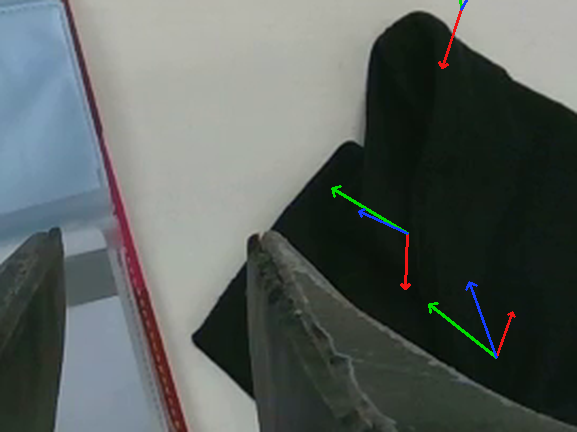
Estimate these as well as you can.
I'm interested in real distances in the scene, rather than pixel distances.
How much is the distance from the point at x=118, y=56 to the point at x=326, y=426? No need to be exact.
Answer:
Around 195 mm
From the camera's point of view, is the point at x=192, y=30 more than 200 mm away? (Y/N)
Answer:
Y
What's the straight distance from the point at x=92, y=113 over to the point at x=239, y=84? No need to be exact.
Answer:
Around 48 mm
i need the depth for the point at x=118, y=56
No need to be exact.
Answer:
Around 257 mm
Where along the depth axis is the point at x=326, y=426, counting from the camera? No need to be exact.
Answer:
Around 79 mm
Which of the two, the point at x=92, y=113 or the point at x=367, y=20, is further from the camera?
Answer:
The point at x=367, y=20
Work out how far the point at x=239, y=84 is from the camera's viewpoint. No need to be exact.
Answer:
Around 273 mm
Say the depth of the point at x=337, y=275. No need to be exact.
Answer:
Around 268 mm
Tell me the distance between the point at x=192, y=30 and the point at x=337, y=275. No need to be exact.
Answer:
Around 83 mm
